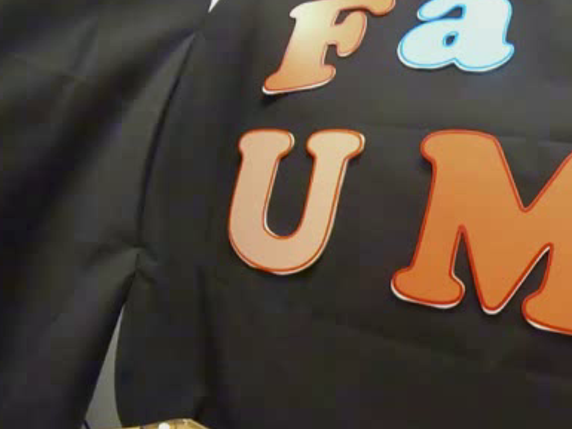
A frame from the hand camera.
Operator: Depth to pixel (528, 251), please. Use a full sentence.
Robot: The camera is separated from pixel (528, 251) by 63.4 centimetres.
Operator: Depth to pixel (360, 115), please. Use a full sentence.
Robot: The camera is separated from pixel (360, 115) by 86.4 centimetres.
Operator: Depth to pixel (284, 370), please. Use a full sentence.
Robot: The camera is separated from pixel (284, 370) by 83.8 centimetres.
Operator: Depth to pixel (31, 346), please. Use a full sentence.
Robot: The camera is separated from pixel (31, 346) by 94.6 centimetres.
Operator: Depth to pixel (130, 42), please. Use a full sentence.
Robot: The camera is separated from pixel (130, 42) by 107.3 centimetres.
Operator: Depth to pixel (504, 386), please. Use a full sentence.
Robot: The camera is separated from pixel (504, 386) by 60.2 centimetres.
